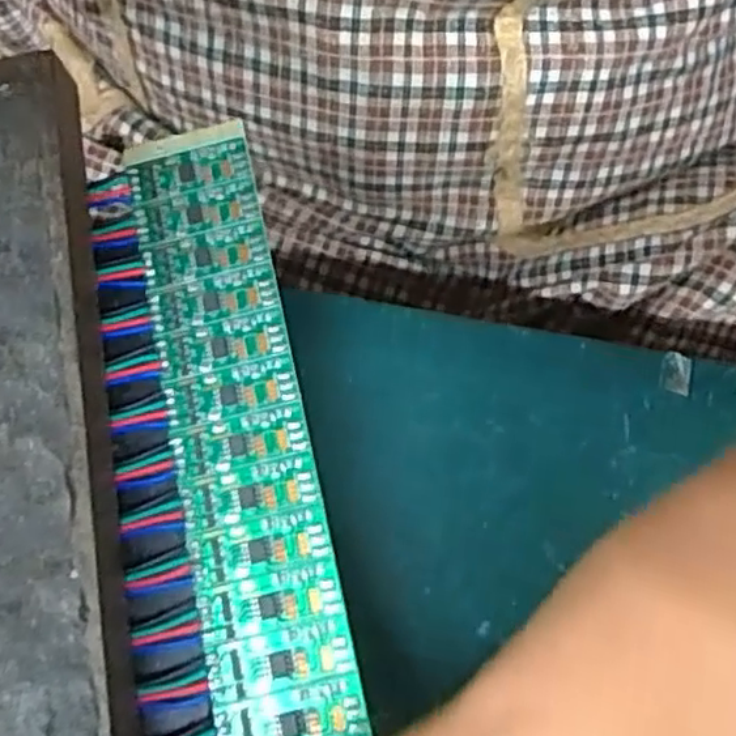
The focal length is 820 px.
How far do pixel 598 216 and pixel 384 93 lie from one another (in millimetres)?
113

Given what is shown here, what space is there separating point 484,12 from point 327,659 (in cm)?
19.4

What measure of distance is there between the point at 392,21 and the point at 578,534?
16.2 centimetres

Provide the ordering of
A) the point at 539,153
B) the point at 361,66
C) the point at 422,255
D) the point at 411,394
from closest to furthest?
the point at 411,394 < the point at 361,66 < the point at 539,153 < the point at 422,255

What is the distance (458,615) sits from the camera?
20.8 cm

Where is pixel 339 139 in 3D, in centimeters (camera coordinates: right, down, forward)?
(-1.0, -8.1, 28.2)

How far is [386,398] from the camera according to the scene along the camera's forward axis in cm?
21.8

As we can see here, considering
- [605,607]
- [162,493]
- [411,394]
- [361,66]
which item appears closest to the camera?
[605,607]

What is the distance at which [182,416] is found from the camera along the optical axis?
19.9 centimetres

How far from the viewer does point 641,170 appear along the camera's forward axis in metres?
0.302

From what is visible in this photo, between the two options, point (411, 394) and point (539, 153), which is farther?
point (539, 153)

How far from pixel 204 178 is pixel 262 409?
0.206ft

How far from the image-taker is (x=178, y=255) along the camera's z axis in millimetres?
207

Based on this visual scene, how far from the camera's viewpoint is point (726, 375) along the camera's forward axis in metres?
0.218

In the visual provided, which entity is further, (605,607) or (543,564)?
(543,564)

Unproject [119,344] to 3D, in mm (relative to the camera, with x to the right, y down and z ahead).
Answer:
(-61, -6, 202)

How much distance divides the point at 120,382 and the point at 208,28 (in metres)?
0.136

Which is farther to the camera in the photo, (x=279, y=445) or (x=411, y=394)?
(x=411, y=394)

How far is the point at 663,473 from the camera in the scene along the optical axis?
214 mm

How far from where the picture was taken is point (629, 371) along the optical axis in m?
0.220

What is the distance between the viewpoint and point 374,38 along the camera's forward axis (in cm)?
25.2

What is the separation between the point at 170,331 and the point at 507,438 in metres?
0.090

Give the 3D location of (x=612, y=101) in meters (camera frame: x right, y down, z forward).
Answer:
(0.084, -0.091, 0.272)
